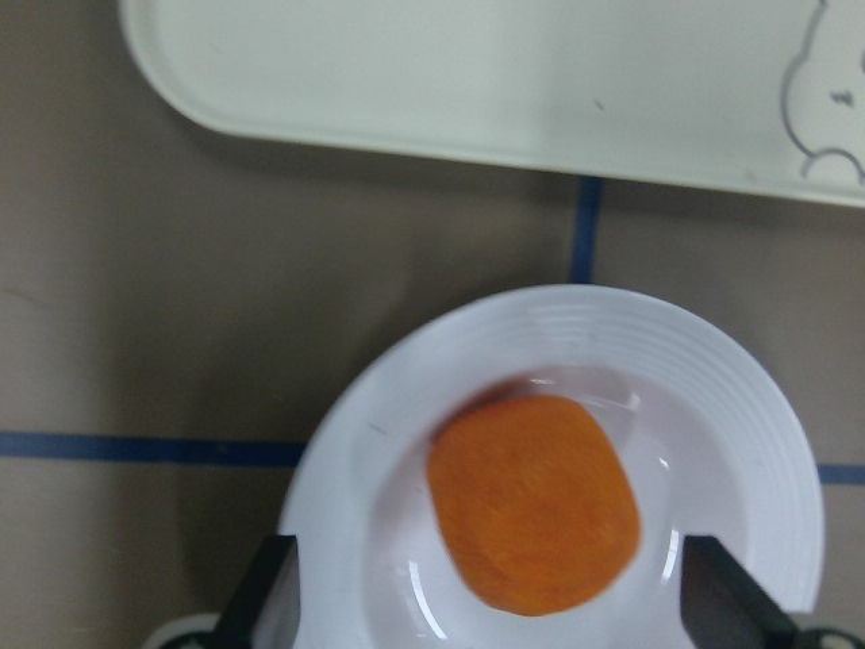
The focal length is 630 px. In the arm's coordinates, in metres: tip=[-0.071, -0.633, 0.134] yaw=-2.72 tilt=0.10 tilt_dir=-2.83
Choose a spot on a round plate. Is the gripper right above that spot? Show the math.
Round plate: pixel (707, 436)
Going straight down, the gripper lands at: (445, 446)
Error right in the image ≈ 0.117 m
Error up in the image ≈ -0.004 m
Image right, in the arm's axes = (cos(yaw), sin(yaw)) = (cos(-2.72), sin(-2.72)) = (-0.912, -0.409)
Image up, in the arm's axes = (-sin(yaw), cos(yaw)) = (0.409, -0.912)
Move = error right * image right + error up * image up = 0.117 * (-0.912, -0.409) + (-0.004) * (0.409, -0.912) = (-0.108, -0.044) m
New position = tip + move = (-0.071, -0.633) + (-0.108, -0.044) = (-0.179, -0.677) m
Distance to move = sqrt((-0.108)^2 + (-0.044)^2) = 0.117 m
Lined up (within 0.02 m)? 0.117 >= 0.02, so no
